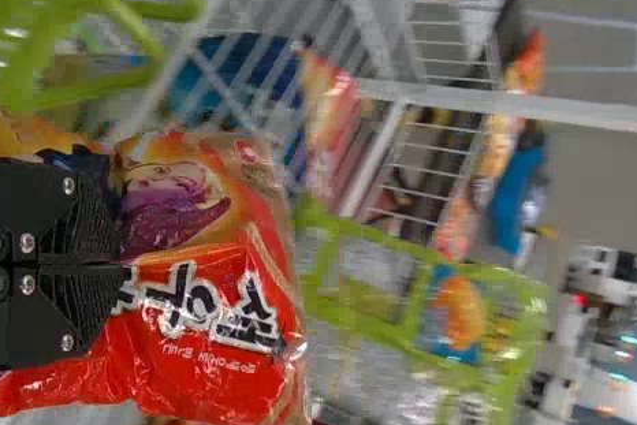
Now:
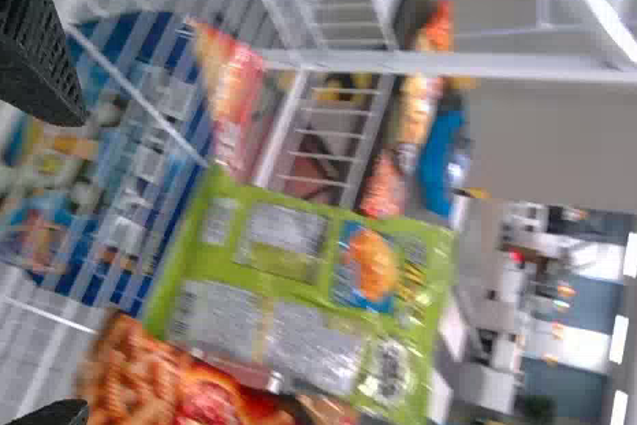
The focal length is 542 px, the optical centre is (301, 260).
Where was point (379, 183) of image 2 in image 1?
[452, 216]
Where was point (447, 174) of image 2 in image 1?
[521, 211]
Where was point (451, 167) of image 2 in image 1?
[526, 204]
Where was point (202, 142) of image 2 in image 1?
[298, 168]
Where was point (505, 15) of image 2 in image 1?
[599, 53]
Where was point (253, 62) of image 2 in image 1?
[352, 92]
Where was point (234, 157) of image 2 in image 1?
[325, 185]
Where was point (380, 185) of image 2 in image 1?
[453, 217]
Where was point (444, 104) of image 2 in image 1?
[526, 139]
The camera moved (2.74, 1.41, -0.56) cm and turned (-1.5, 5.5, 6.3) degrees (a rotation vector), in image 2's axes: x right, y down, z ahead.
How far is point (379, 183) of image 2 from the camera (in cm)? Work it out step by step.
In image 1: (452, 216)
Lens distortion: small
With the camera's turn undone = (452, 216) rotated by (1.5, -5.5, -6.3) degrees = (391, 190)
Parallax in x = 391 - 379 = 12 px
Pixels from centre = 391 - 301 = 90 px
Depth = (focal length * move right - pixels from centre * move ahead) / parallax = (542 * 2.74 - 90 * (-0.56)) / 12 = (1485.08 - (-50.4)) / 12 = 1535.48 / 12 = 128.0 cm
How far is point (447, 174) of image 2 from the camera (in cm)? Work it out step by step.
In image 1: (521, 211)
Lens distortion: small
With the camera's turn undone = (521, 211) rotated by (1.5, -5.5, -6.3) degrees = (456, 178)
Parallax in x = 456 - 447 = 9 px, too small to triangulate
Estimated depth: about 170.1 cm
